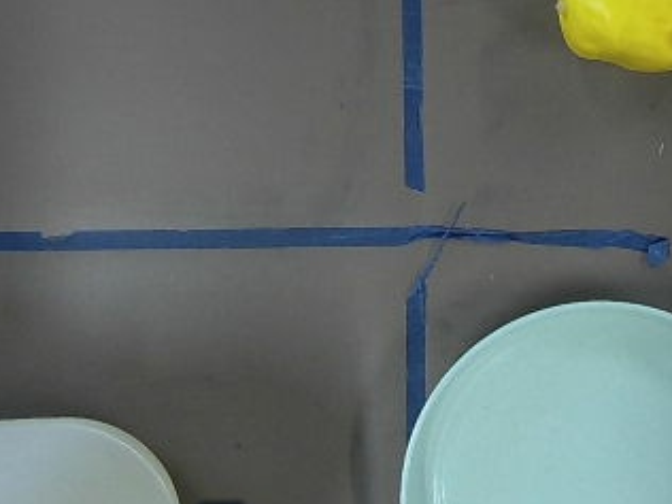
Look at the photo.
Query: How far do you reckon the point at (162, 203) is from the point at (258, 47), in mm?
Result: About 93 mm, straight-line.
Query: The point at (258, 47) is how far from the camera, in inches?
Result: Looks like 19.7 in.
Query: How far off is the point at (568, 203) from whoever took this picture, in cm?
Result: Looks like 50.1 cm.
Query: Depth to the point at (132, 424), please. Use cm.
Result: Approximately 53.6 cm.
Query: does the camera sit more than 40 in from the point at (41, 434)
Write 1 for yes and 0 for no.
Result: 0
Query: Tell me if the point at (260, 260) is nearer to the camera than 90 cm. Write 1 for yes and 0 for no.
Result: 1
